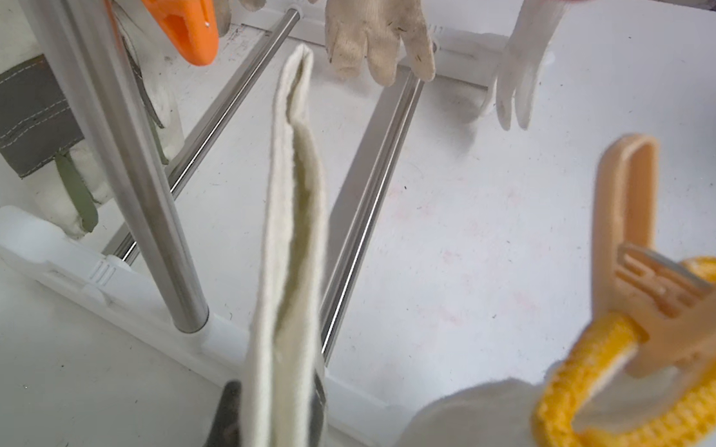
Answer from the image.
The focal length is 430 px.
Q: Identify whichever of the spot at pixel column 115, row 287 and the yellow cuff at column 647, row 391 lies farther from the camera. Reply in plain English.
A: For the spot at pixel column 115, row 287 versus the yellow cuff at column 647, row 391, the deeper object is the spot at pixel column 115, row 287.
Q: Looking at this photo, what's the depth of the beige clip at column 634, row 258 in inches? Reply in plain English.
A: The camera sees the beige clip at column 634, row 258 at a depth of 4.3 in.
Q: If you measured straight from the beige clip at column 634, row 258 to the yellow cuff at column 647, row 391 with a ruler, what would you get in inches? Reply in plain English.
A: The actual distance between the beige clip at column 634, row 258 and the yellow cuff at column 647, row 391 is close to 1.0 in.
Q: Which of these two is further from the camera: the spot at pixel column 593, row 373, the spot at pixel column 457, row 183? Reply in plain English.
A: Between the spot at pixel column 593, row 373 and the spot at pixel column 457, row 183, the object deeper in the scene is the spot at pixel column 457, row 183.
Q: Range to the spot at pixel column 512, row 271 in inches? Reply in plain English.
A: From where the picture was taken, the spot at pixel column 512, row 271 is about 15.2 in away.
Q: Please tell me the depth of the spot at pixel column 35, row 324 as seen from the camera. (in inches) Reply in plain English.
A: The photo places the spot at pixel column 35, row 324 at a depth of 11.8 in.
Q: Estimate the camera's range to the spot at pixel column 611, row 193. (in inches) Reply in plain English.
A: The camera sees the spot at pixel column 611, row 193 at a depth of 4.0 in.
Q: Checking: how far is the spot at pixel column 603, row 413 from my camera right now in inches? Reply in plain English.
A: The range from the camera to the spot at pixel column 603, row 413 is 4.1 in.
